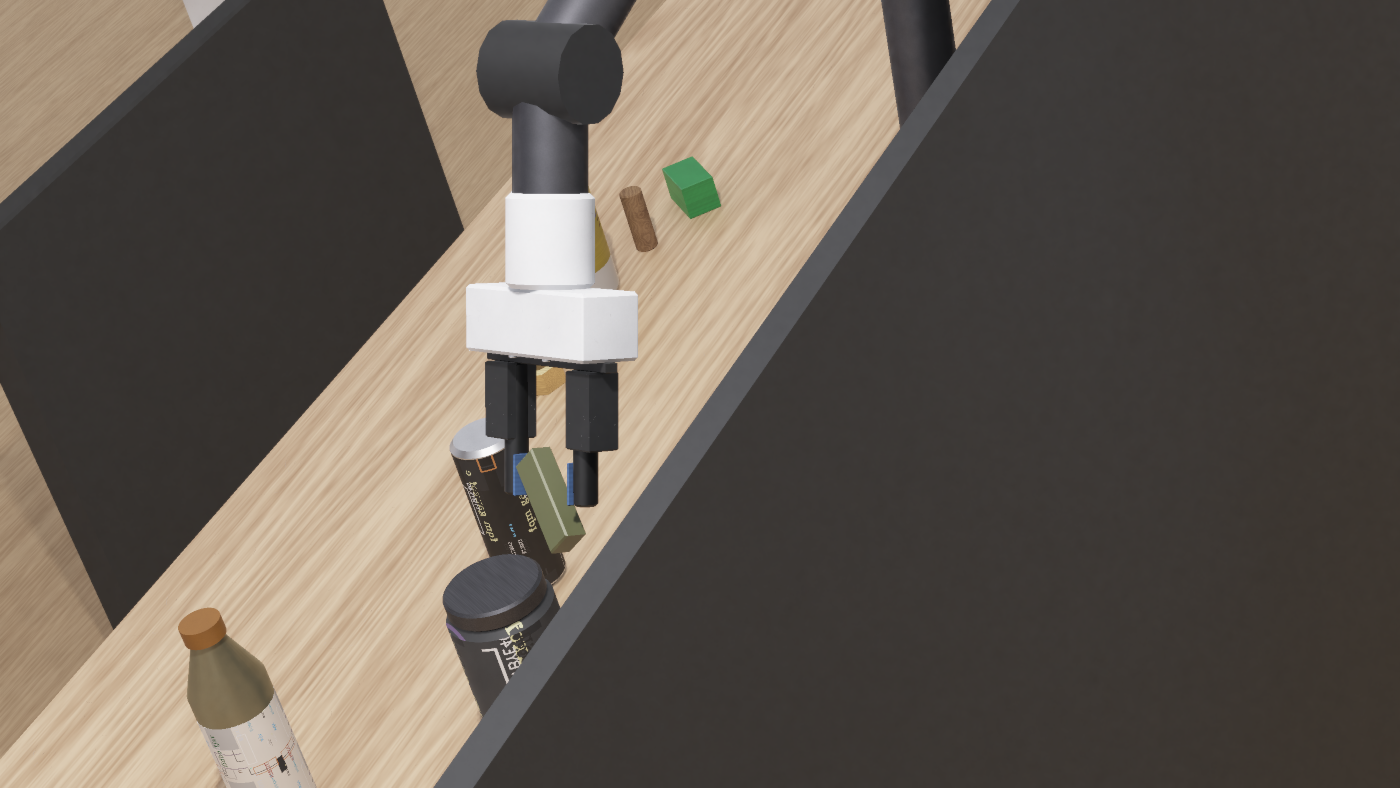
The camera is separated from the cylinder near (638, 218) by 2.66 meters.
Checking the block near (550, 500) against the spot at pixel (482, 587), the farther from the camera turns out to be the spot at pixel (482, 587).
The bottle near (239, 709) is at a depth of 2.02 meters.
